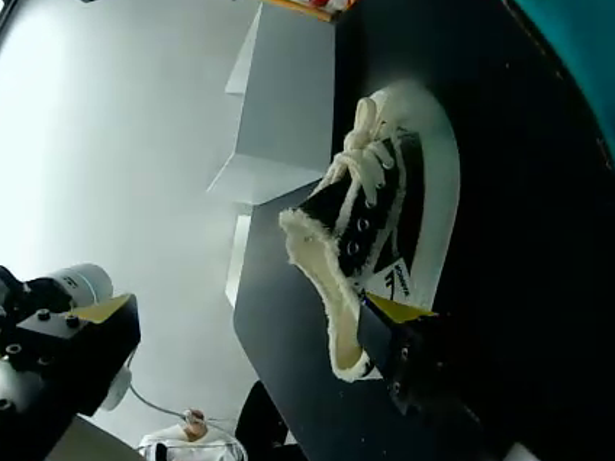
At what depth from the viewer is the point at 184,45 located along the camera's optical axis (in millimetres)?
1406

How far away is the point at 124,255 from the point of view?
1.374 m

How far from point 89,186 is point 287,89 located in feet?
4.573

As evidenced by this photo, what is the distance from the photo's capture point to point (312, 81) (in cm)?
43.1

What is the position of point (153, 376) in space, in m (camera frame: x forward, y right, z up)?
(1.455, -0.834, -0.876)

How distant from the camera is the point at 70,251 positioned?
124.7 centimetres

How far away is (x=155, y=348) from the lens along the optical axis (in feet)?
4.793

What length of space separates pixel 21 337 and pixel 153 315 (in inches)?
64.41

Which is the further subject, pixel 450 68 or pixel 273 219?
pixel 273 219

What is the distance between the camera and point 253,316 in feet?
2.164

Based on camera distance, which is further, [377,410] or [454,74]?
[377,410]

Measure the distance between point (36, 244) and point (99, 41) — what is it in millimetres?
1237

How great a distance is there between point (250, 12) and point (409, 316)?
1999 millimetres

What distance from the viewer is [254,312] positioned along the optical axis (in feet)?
2.154

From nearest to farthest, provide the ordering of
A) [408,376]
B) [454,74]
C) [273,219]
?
[408,376], [454,74], [273,219]

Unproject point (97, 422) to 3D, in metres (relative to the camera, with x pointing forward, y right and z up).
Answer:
(1.292, -1.202, -1.279)

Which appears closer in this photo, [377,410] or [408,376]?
[408,376]

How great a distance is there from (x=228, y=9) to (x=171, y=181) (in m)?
1.137

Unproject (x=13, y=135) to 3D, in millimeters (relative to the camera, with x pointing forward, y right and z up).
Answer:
(1041, -1612, 486)

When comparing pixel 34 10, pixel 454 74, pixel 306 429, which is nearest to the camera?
pixel 454 74

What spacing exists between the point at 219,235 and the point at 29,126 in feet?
4.218

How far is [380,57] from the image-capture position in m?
0.334

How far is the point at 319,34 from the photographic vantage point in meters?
0.444
